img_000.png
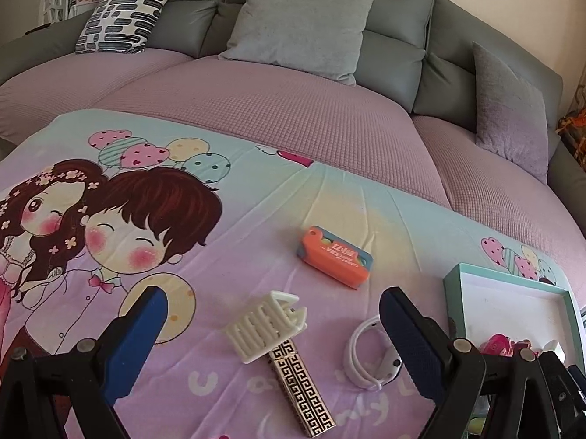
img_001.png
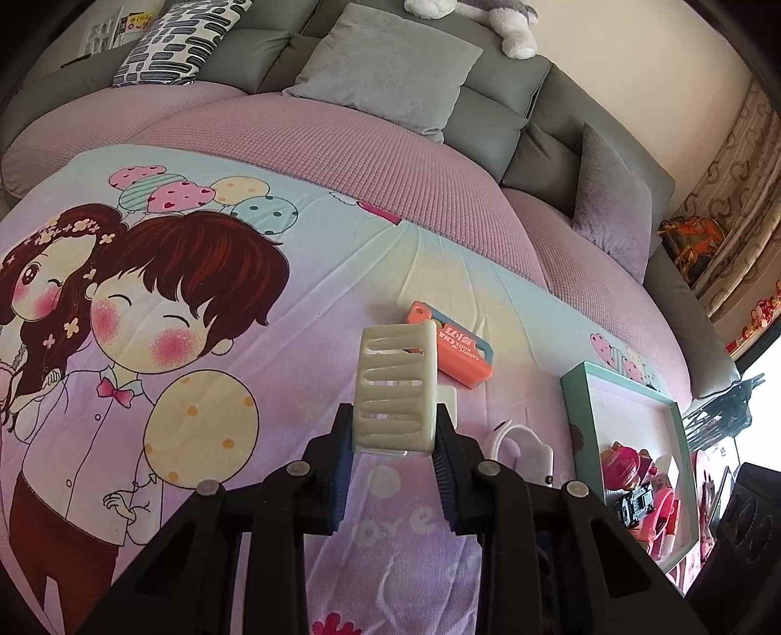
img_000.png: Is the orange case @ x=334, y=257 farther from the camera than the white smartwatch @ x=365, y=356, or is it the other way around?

orange case

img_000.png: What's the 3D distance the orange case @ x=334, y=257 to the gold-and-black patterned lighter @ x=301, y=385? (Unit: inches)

4.4

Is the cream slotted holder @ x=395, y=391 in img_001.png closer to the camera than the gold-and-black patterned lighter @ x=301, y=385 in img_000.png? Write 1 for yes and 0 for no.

1

